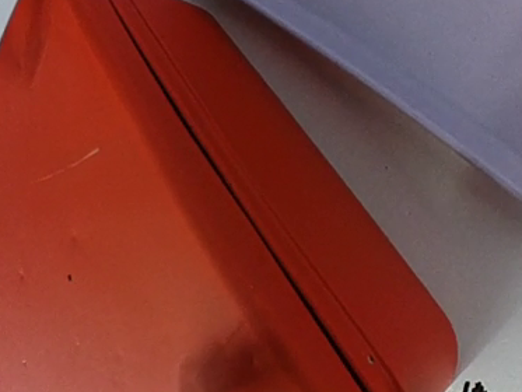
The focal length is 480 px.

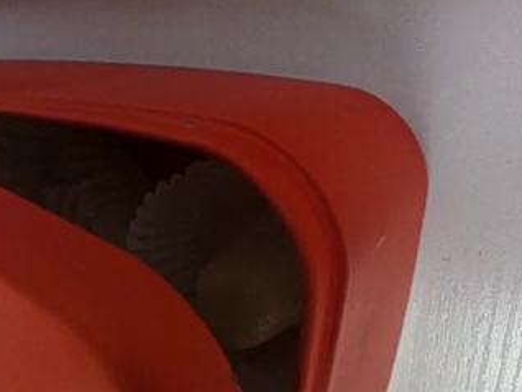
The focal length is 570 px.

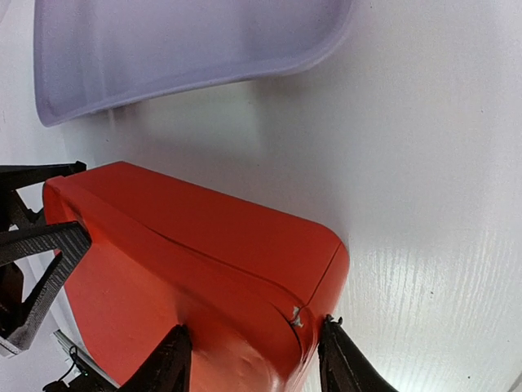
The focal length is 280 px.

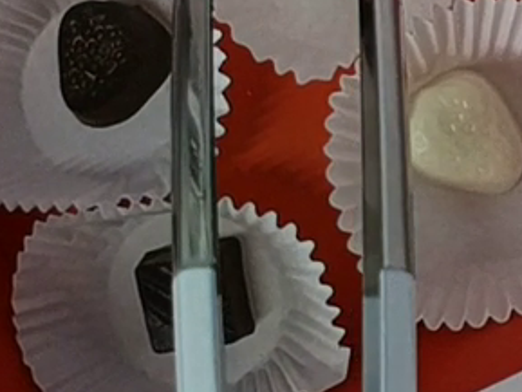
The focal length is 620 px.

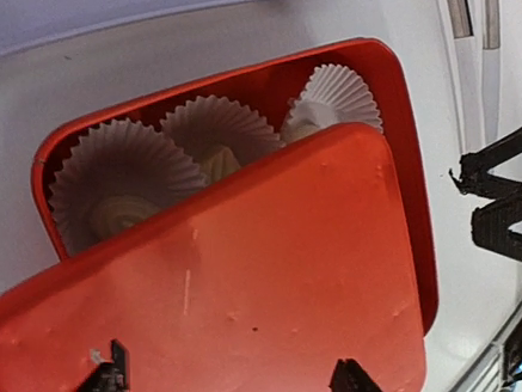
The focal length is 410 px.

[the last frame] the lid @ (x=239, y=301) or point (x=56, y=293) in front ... point (x=56, y=293)
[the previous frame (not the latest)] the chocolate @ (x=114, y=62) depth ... 0.15 m
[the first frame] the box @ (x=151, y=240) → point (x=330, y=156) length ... 0.07 m
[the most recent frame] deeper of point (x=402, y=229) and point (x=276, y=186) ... point (x=402, y=229)
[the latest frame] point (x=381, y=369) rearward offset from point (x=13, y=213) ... 0.04 m
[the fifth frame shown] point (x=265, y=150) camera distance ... 0.20 m
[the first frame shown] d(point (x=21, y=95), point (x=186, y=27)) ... 0.06 m
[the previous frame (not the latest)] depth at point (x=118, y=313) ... 0.16 m
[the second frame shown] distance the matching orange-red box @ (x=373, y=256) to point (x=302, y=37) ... 0.06 m
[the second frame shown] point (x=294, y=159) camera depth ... 0.08 m
